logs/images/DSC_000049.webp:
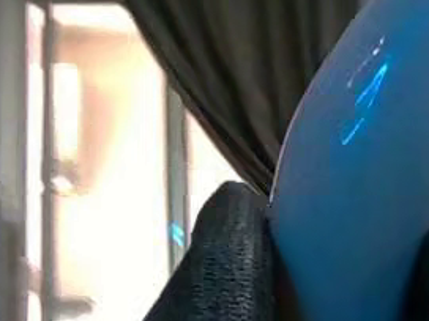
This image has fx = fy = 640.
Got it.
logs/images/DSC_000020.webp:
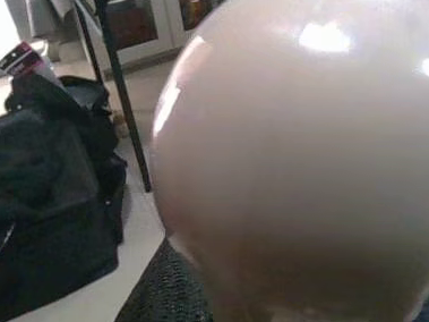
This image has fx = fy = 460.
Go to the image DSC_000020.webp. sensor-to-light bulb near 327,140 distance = 4.6 centimetres
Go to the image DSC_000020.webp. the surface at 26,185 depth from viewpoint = 96.1 centimetres
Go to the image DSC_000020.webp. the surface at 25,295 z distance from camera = 99.2 centimetres
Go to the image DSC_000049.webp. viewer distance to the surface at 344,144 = 7.4 centimetres
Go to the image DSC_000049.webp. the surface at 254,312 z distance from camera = 6.4 centimetres
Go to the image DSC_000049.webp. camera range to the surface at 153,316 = 6.8 centimetres
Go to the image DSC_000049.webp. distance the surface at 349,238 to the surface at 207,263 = 1.7 centimetres
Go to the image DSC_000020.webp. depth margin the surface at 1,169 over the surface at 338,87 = 92.7 centimetres
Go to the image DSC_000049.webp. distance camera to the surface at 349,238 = 7.4 centimetres
